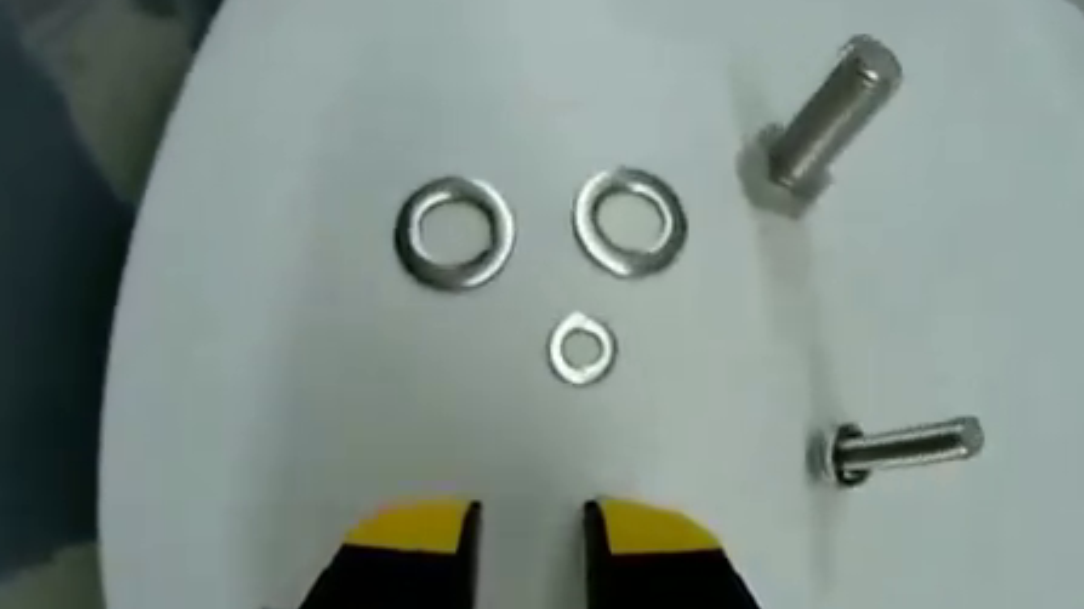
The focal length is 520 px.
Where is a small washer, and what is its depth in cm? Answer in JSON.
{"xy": [449, 277], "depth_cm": 14.5}
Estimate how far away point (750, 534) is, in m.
0.121
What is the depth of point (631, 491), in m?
0.126
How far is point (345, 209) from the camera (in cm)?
15.3
